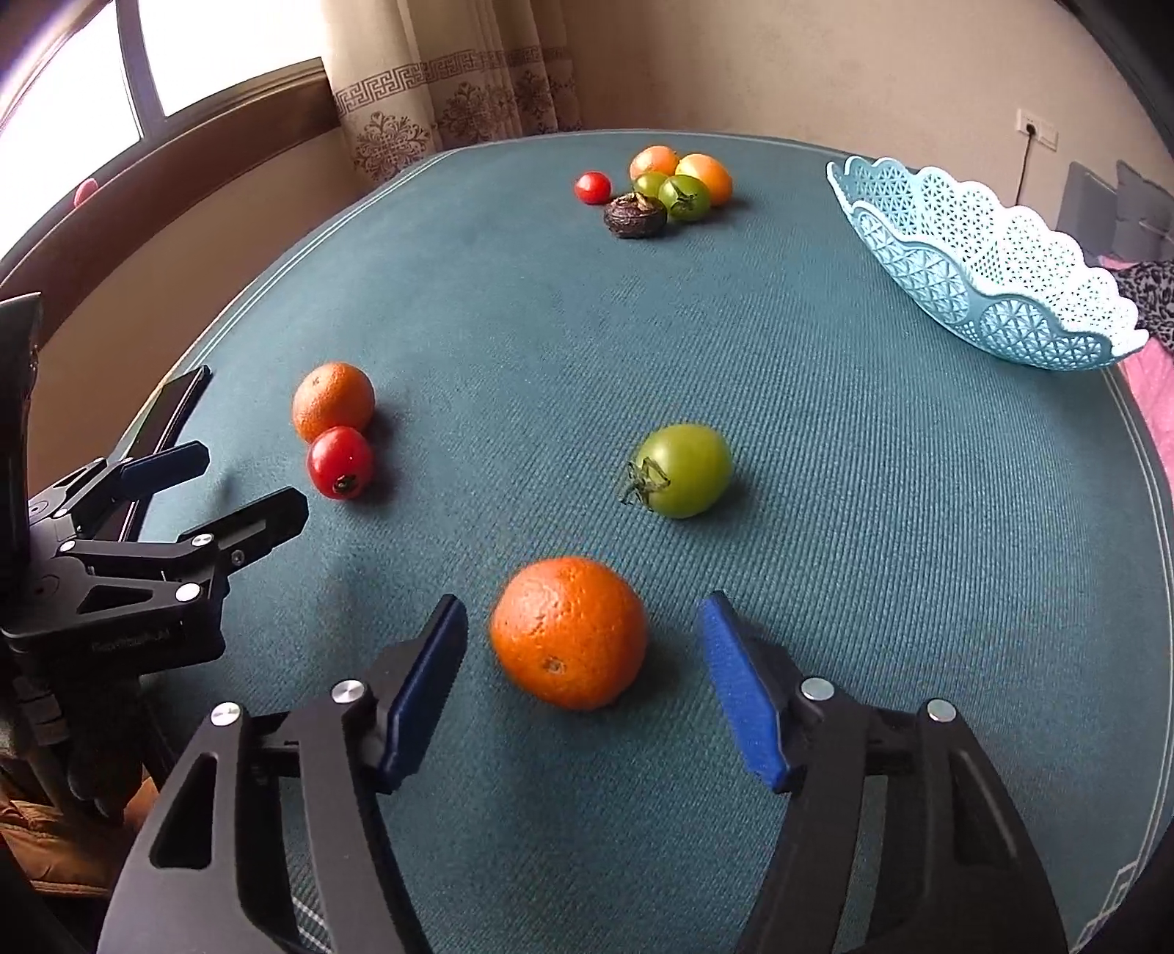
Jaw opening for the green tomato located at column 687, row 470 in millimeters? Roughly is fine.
30
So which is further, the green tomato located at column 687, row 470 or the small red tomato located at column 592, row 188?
small red tomato
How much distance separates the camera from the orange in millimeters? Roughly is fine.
95
